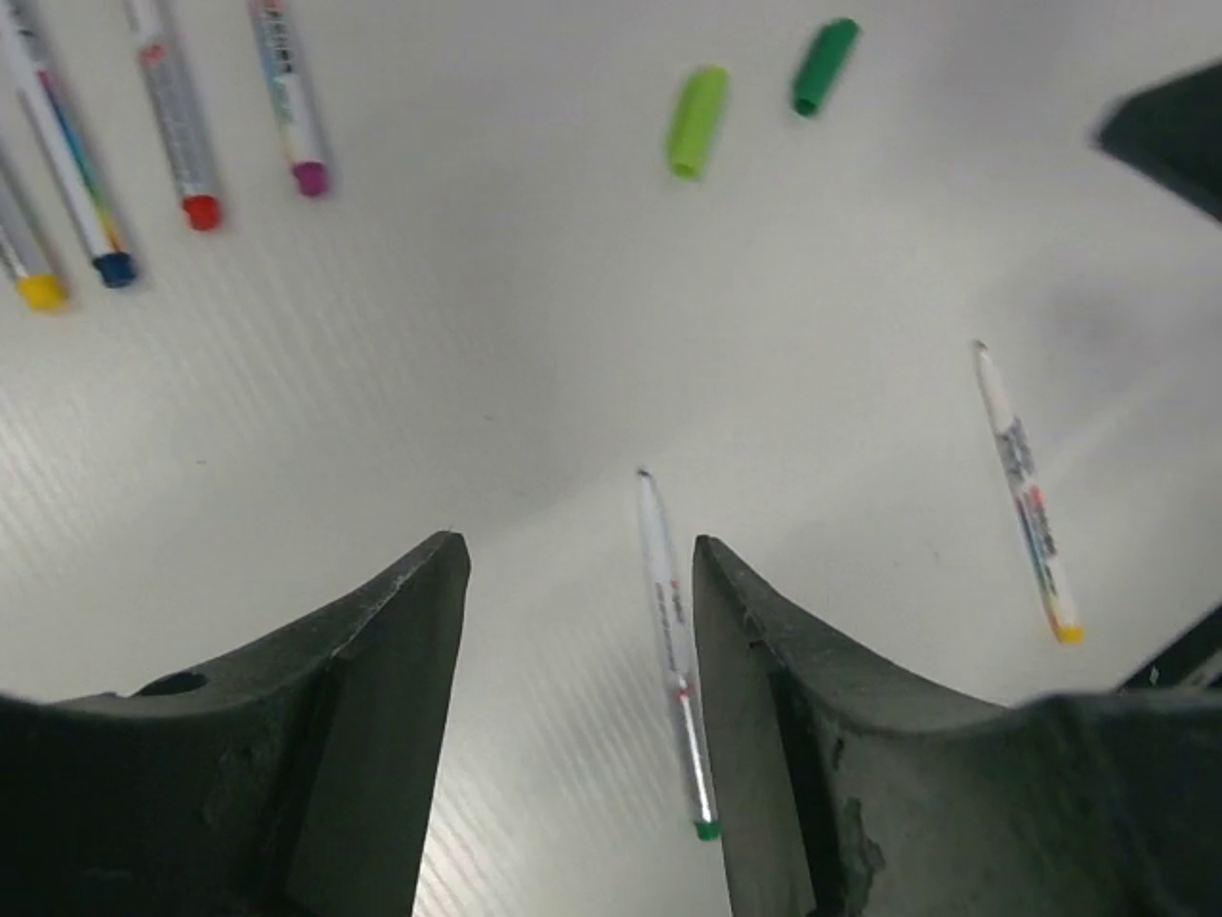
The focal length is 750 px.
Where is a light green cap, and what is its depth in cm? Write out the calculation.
Position in the image: (697, 119)
Opposite edges: (678, 177), (711, 65)
Apparent size = sqrt((711 - 678)^2 + (177 - 65)^2) = 117 px
Physical size ≈ 4.4 cm
Distance from the camera = focal length * physical size / apparent size = 750 * 4.4 / 117 = 28.2 cm
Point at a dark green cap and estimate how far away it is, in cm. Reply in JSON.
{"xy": [825, 63], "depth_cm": 29.2}
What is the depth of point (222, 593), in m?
0.227
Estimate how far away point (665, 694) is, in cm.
26.2
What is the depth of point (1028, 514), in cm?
31.0
